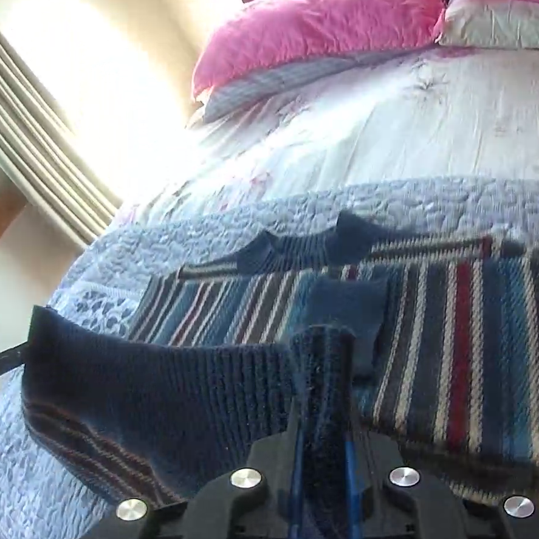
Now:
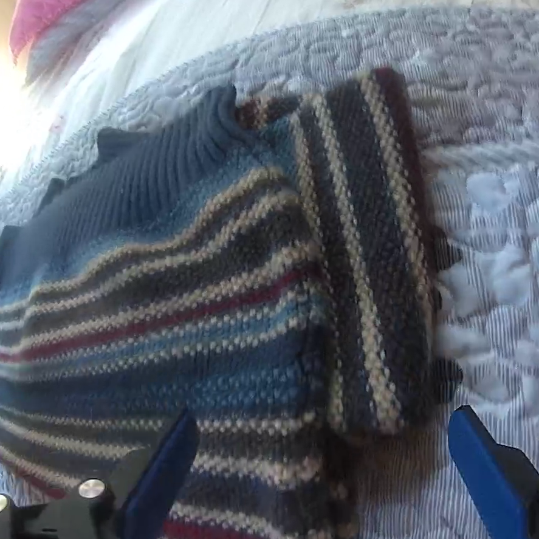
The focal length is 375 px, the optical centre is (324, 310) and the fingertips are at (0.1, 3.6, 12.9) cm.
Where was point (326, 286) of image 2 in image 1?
[536, 376]
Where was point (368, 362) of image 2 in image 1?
out of view
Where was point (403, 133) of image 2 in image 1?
out of view
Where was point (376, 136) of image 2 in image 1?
out of view
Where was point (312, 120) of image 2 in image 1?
out of view
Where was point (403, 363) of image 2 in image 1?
out of view
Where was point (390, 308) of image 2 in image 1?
out of view
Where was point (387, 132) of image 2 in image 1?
out of view
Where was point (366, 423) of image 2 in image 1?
out of view
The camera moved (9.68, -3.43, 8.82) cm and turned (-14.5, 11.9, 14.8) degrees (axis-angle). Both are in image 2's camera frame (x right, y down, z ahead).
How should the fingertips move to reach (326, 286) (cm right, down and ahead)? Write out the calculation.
Match in image 1: (536, 376)
Lens distortion: too large to triangulate
Depth by eye ≈ 15.8 cm
Right of the camera = (x - centre x) · depth / focal length = (326 - 324) · 15.8 / 375 = 0.1 cm
Down from the camera = (y - centre y) · depth / focal length = (286 - 310) · 15.8 / 375 = -1.0 cm
Offset = (right, down, depth) - fingertips = (0.1, -1.0, 15.8) - (0.1, 3.6, 12.9) = (0.0, -4.6, 2.9) cm
Would closing now pinch that exact spot? no
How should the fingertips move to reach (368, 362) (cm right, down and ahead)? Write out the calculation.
Match in image 1: out of view, so can't triangulate
Depth by eye ≈ 14.5 cm
Right of the camera = (x - centre x) · depth / focal length = (368 - 324) · 14.5 / 375 = 1.7 cm
Down from the camera = (y - centre y) · depth / focal length = (362 - 310) · 14.5 / 375 = 2.0 cm
Offset = (right, down, depth) - fingertips = (1.7, 2.0, 14.5) - (0.1, 3.6, 12.9) = (1.6, -1.6, 1.6) cm
Would closing now pinch that exact spot? no
